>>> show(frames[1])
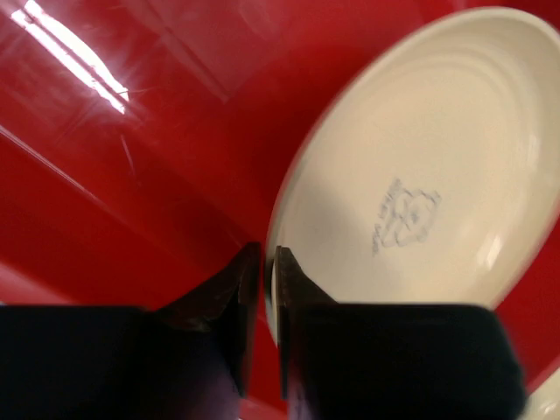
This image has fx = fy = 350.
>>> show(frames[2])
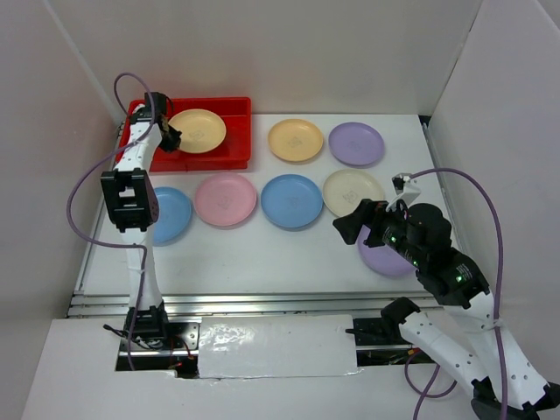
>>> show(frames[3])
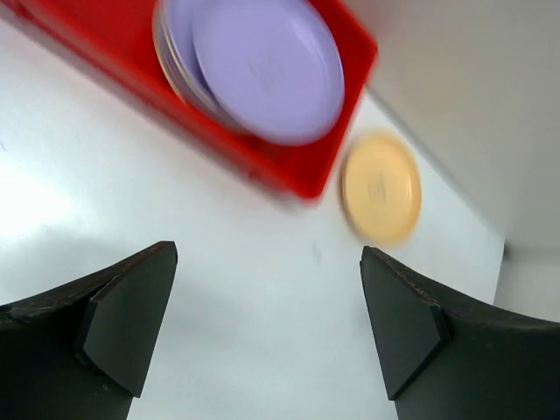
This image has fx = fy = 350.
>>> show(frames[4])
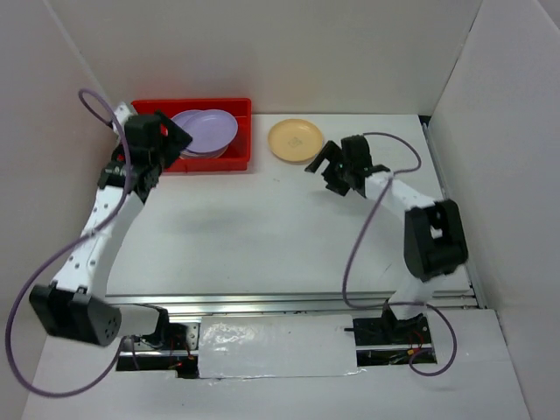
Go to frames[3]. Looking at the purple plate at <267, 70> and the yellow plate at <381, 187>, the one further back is the yellow plate.
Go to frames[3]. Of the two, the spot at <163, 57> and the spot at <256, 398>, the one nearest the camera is the spot at <163, 57>.
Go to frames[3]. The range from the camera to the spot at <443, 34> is 18.8 inches.
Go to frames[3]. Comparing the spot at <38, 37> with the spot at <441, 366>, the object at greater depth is the spot at <38, 37>.
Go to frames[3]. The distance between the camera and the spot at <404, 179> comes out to 25.8 inches.
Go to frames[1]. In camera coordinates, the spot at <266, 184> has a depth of 8.1 inches.
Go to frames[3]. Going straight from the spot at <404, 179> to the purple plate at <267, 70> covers 13.9 inches.
